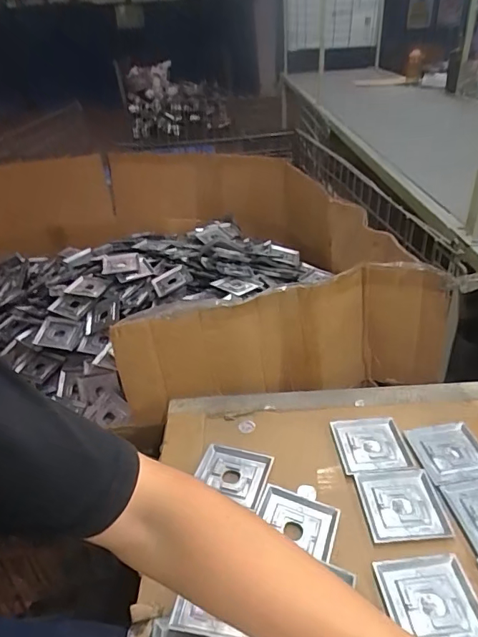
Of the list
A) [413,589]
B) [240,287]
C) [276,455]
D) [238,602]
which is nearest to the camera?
[238,602]

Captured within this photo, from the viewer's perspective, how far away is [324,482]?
58.5cm

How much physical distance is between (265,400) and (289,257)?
0.665 meters

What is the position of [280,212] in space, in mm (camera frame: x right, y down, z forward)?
(123, -316, 1385)

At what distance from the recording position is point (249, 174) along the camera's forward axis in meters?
1.385

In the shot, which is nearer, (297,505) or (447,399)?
(297,505)

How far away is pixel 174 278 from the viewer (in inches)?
43.28

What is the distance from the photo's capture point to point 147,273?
3.641 ft

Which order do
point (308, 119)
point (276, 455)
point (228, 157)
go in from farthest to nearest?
point (308, 119) → point (228, 157) → point (276, 455)

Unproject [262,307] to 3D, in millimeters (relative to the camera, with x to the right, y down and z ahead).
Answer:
(38, -17, 725)

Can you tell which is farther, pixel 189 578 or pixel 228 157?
pixel 228 157

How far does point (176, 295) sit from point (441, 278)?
0.589 metres

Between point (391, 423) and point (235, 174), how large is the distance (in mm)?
992

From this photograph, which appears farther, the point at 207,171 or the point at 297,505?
the point at 207,171

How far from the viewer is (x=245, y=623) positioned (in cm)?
31.2

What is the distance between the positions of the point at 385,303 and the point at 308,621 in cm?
59.4

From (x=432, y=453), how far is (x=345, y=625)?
1.200 feet

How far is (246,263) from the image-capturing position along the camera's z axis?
114.5 centimetres

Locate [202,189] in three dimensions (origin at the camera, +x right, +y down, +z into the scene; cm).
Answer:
(-11.9, -41.6, 148.9)

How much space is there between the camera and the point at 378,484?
1.873ft

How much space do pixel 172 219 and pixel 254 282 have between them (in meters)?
0.609

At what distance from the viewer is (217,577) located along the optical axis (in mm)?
314

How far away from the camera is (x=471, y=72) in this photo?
2.256 meters
